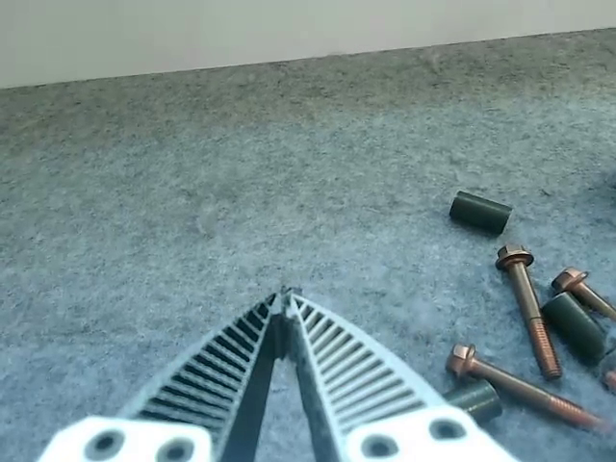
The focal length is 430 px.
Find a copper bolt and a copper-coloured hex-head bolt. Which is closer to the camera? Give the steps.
Copper bolt: pixel (514, 257), depth ≈ 25.1 cm
Copper-coloured hex-head bolt: pixel (463, 363), depth ≈ 21.3 cm
Comparison: 21.3 < 25.1
Closer: copper-coloured hex-head bolt
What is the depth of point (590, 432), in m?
0.200
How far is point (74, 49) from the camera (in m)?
0.432
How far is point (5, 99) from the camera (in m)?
0.444
